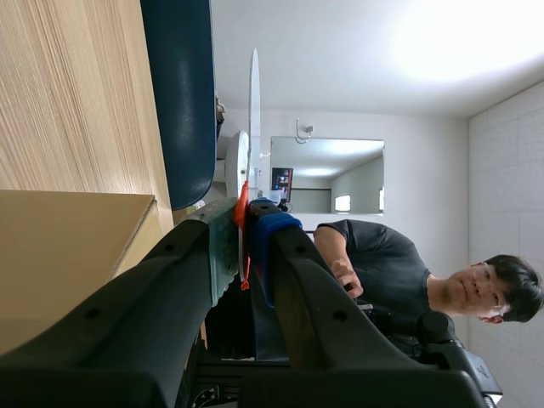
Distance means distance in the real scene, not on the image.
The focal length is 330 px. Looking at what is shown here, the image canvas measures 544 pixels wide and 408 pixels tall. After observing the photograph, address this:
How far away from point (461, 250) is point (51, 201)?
9.099 ft

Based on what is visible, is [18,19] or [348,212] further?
[348,212]

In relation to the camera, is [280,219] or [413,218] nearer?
[280,219]

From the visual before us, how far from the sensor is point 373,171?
2.669m

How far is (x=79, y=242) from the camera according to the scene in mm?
174

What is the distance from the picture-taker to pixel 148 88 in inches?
18.25

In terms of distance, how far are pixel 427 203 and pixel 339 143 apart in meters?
0.808

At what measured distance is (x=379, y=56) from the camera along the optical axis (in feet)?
5.843

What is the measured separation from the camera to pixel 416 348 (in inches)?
36.59

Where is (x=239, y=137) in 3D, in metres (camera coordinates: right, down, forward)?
(-0.250, -0.427, 2.197)

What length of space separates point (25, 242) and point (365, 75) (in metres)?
2.098

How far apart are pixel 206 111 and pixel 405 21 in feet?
4.348

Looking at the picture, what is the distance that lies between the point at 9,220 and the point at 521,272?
1136mm

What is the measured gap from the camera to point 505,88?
2063 millimetres

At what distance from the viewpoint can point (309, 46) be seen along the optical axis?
5.662 feet

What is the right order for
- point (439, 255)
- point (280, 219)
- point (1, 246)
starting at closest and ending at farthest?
point (280, 219) → point (1, 246) → point (439, 255)

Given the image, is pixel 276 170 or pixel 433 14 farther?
pixel 276 170

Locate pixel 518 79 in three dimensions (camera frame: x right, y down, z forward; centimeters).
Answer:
(143.0, -72.8, 194.6)

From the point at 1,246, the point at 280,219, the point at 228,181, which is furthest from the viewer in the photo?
the point at 228,181

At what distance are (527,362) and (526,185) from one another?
3.465ft

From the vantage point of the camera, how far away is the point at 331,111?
2565mm

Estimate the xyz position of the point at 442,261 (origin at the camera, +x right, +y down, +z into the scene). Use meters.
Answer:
(1.244, 0.448, 2.487)

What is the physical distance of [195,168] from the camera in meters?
0.603
